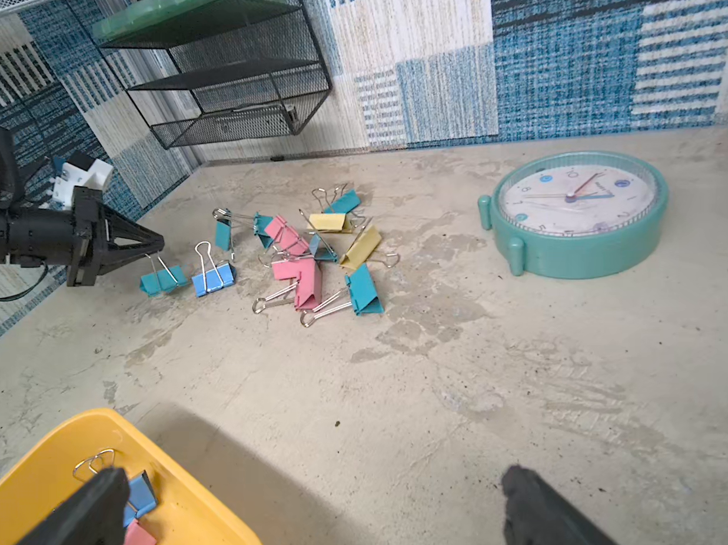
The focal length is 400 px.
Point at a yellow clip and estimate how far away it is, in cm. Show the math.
Pixel: (369, 236)
Opposite edges: (345, 268), (376, 229)
Size in pixels = sqrt((376 - 345)**2 + (268 - 229)**2) = 50 px
Physical size ~ 5.5 cm
Distance from the camera = focal length * physical size / size in pixels = 400 * 5.5 / 50 = 44.0 cm
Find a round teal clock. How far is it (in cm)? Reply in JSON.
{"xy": [574, 211], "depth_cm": 32.9}
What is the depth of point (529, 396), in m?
0.267
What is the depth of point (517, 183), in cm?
38.2
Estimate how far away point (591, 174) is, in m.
0.358
